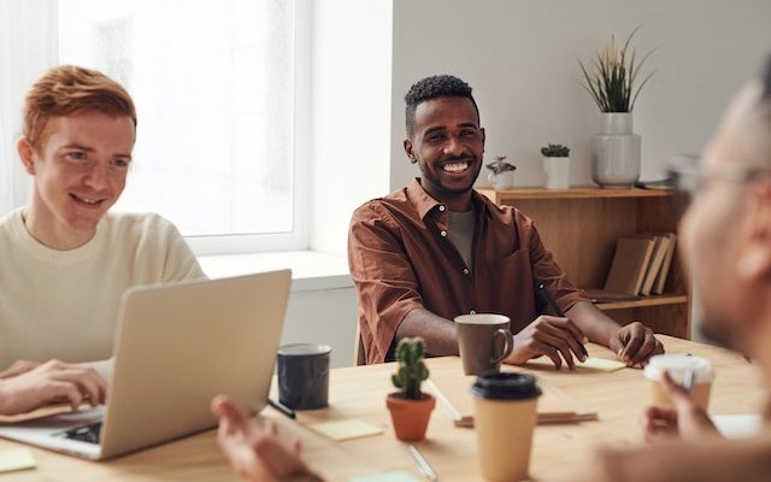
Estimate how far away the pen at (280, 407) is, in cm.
170.5
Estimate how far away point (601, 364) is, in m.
2.080
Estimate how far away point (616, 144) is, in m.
3.936
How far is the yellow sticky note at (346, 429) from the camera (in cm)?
158.6
